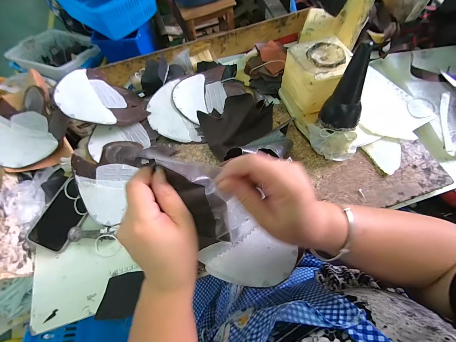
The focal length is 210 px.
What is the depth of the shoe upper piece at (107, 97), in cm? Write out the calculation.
Opposite edges: (61, 79), (143, 120)
Real size ≈ 21.2 cm
Size in pixels = sqrt((143 - 61)^2 + (120 - 79)^2) = 92 px
Depth = focal length * real size / size in pixels = 210 * 21.2 / 92 = 48.4 cm
